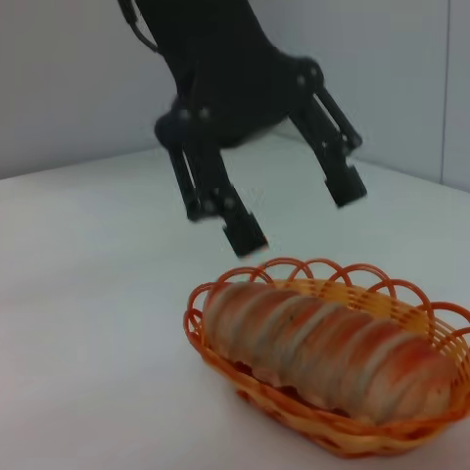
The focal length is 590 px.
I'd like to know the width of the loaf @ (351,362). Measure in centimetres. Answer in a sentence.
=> To fit around the loaf @ (351,362), the fingers should spread 5.2 cm.
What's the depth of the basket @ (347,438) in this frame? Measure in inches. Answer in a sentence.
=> The distance between the lens and the basket @ (347,438) is 10.4 in.
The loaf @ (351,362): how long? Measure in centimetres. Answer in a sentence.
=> The true length of the loaf @ (351,362), not its pixel size, is 13.1 cm.
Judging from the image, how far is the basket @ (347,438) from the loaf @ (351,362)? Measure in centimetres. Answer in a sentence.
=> The basket @ (347,438) and the loaf @ (351,362) sit about 3.3 cm from each other.
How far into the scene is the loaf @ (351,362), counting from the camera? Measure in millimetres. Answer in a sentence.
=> The loaf @ (351,362) sits 271 mm from the camera.
